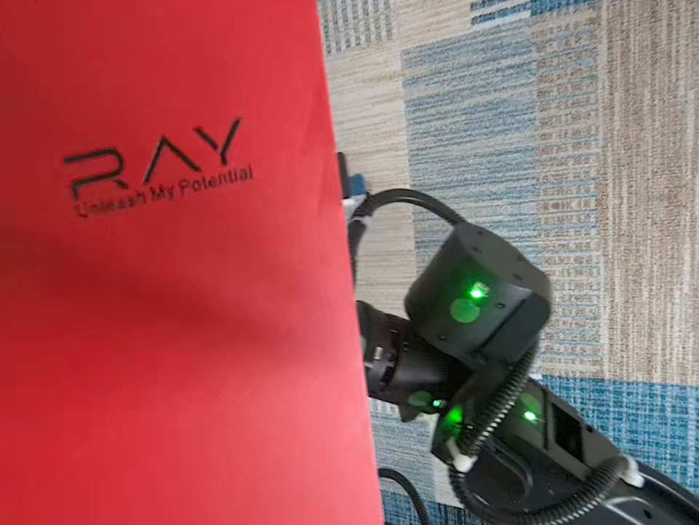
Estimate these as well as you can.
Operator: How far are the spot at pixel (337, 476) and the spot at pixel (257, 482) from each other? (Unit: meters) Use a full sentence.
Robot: The real-world distance between the spot at pixel (337, 476) and the spot at pixel (257, 482) is approximately 0.026m.
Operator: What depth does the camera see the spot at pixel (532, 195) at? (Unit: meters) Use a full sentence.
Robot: Looking through the camera, the spot at pixel (532, 195) is about 0.633m away.
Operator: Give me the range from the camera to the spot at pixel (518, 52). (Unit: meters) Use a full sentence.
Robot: In camera coordinates, the spot at pixel (518, 52) has a depth of 0.604m.
